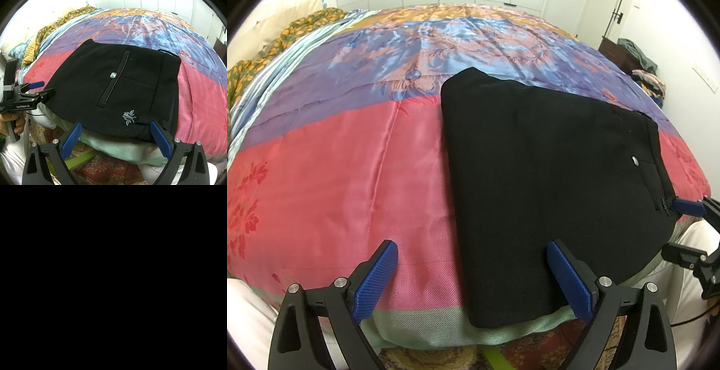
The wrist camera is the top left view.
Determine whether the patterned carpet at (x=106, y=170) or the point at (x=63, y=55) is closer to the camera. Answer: the point at (x=63, y=55)
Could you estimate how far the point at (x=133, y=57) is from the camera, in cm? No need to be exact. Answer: 15 cm
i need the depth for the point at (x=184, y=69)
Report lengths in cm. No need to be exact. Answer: 18 cm
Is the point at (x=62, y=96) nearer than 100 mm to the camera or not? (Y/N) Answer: N
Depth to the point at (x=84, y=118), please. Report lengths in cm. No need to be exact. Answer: 12 cm
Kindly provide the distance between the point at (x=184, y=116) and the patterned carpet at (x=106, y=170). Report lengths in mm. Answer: 600 mm
